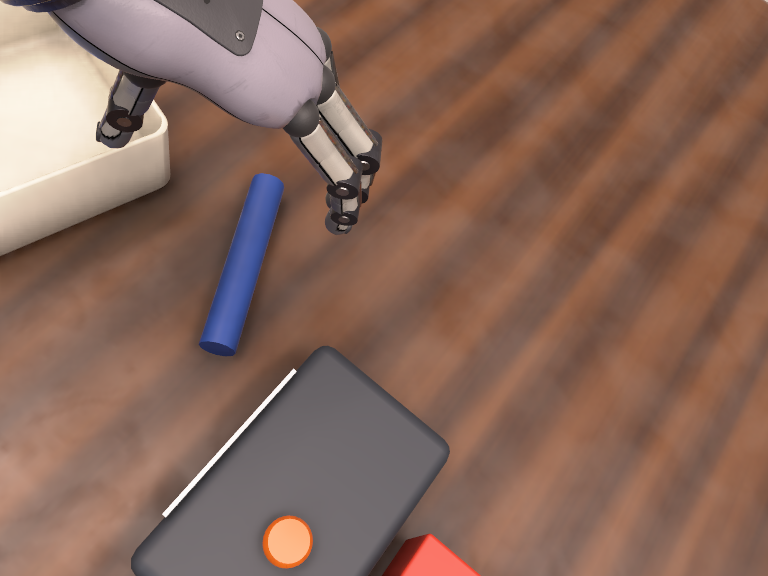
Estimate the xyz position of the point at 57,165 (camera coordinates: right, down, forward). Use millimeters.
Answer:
(-188, -70, 385)

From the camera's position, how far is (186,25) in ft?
0.635

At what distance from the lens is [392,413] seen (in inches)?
13.50

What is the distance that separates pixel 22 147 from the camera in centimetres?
38.5

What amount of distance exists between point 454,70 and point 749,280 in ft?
0.871

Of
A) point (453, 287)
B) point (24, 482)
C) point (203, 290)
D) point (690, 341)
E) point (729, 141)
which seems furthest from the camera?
point (729, 141)

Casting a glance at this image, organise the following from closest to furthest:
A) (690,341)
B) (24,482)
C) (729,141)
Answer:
(24,482), (690,341), (729,141)

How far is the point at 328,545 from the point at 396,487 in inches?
1.67

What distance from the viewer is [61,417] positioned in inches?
13.20

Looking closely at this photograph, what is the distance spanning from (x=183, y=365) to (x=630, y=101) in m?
0.400

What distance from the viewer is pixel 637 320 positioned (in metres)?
0.449

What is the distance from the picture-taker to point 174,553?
29.2 centimetres

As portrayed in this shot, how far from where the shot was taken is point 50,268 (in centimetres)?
36.4

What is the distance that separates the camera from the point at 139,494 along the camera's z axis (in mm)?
330

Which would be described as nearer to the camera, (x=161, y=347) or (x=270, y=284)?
(x=161, y=347)

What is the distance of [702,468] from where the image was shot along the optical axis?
0.416 m

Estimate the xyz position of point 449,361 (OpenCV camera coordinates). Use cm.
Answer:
(3.9, 4.4, 40.2)

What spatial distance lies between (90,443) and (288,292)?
5.18 inches

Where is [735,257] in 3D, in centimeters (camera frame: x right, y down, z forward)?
(25.9, -2.3, 49.5)

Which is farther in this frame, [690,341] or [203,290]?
[690,341]

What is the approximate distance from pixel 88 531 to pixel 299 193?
222mm

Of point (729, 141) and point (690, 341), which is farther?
point (729, 141)

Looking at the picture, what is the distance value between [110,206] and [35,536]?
0.576 ft
